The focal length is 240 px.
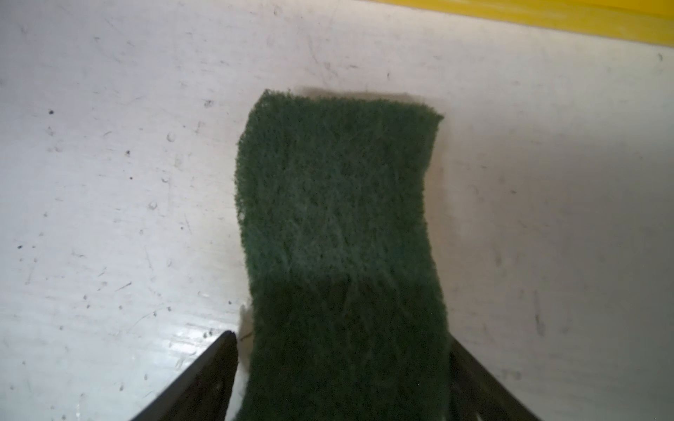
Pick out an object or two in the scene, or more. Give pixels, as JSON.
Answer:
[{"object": "dark sponge", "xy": [339, 204]}]

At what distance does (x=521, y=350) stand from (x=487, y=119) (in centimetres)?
9.4

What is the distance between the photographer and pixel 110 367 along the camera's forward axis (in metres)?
0.100

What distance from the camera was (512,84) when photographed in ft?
0.345

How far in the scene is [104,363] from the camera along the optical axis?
0.100 m

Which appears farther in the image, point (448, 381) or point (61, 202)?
point (61, 202)

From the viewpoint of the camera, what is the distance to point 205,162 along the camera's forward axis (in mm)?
104

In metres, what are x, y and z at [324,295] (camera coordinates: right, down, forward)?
(-0.004, 0.029, 0.085)

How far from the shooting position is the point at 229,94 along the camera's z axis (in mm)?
105

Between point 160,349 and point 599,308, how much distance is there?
187 millimetres

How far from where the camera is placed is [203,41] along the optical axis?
0.107 metres

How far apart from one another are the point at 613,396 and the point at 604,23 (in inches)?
5.76

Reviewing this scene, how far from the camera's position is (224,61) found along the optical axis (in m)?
0.106

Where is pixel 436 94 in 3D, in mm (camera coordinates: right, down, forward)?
(45, -47, 105)

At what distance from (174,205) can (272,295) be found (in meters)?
0.059

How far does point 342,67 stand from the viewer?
4.17 inches

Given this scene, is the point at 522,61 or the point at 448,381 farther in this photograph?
the point at 522,61
